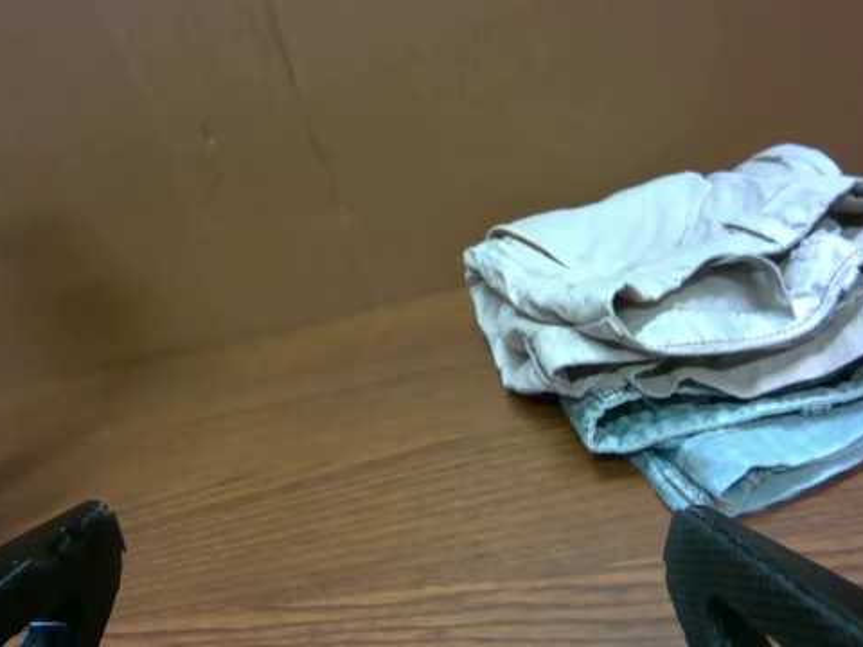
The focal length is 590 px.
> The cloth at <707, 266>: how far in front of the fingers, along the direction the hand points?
Approx. 24.6 cm.
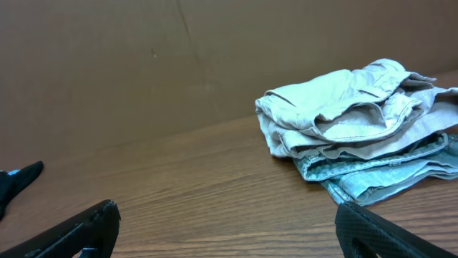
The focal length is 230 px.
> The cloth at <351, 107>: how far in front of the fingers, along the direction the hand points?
Approx. 25.0 cm.
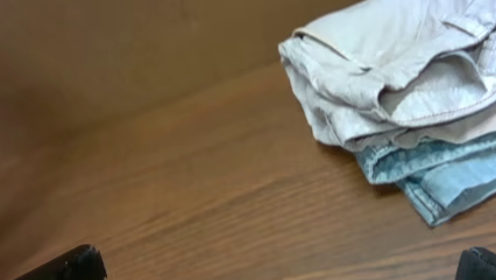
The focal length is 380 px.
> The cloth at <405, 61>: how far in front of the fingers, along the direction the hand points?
Approx. 27.4 cm.
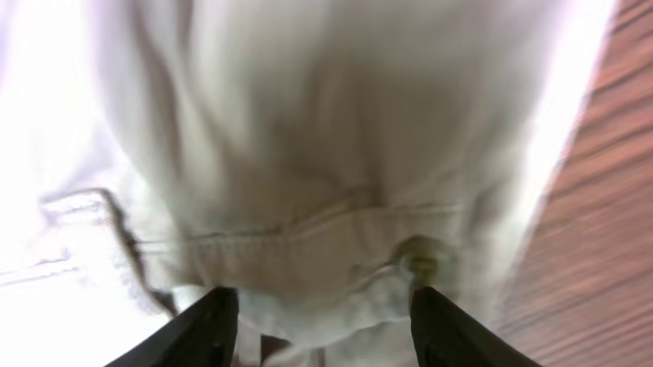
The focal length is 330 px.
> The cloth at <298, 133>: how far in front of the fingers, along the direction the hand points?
Approx. 3.6 cm.
